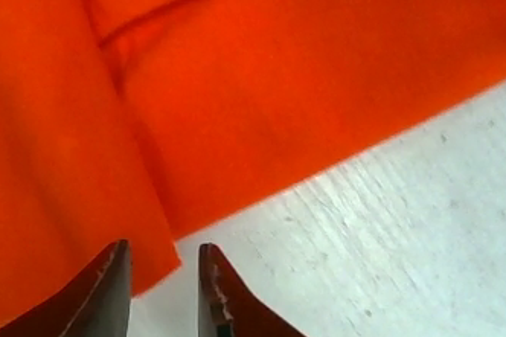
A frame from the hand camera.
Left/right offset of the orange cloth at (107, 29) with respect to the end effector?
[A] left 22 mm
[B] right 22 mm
A
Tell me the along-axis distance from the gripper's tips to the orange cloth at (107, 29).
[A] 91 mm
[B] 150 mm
A
